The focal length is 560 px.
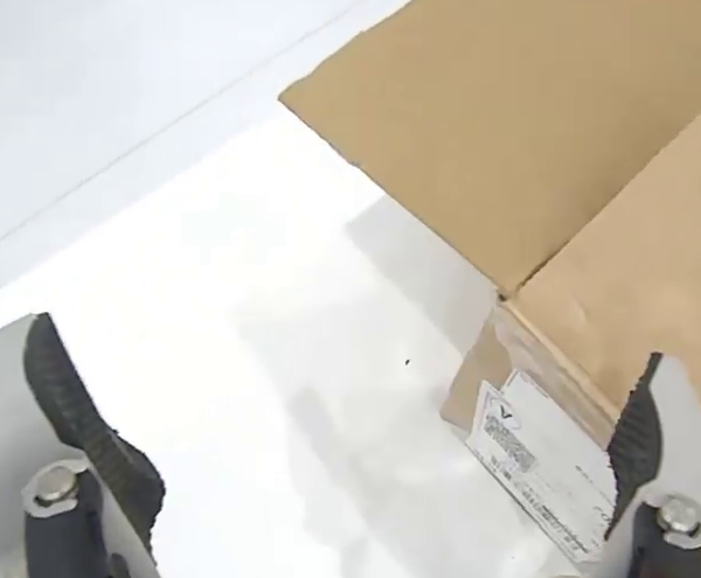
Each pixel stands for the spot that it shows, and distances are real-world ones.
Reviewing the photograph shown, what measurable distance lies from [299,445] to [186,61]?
1189 millimetres

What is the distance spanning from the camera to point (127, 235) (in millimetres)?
358

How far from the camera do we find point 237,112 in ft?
3.99

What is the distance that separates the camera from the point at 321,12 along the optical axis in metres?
1.31

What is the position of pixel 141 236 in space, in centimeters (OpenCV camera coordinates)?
(-13.1, -3.3, 35.7)

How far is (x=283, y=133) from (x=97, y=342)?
179 mm

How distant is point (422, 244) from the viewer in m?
0.35

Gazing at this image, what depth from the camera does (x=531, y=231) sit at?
16.3 centimetres

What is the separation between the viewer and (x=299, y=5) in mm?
1325

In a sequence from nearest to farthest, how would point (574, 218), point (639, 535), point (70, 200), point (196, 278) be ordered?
point (639, 535) < point (574, 218) < point (196, 278) < point (70, 200)

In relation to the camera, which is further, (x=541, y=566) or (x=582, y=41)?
(x=541, y=566)

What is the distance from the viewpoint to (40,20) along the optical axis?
1.35 m

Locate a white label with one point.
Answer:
(538, 466)

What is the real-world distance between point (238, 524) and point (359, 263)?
16.3cm

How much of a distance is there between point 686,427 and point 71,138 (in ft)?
4.40

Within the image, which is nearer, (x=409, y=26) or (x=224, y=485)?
(x=409, y=26)

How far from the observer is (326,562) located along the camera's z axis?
275 millimetres

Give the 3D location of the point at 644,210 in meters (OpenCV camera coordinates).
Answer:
(0.087, -0.023, 0.165)
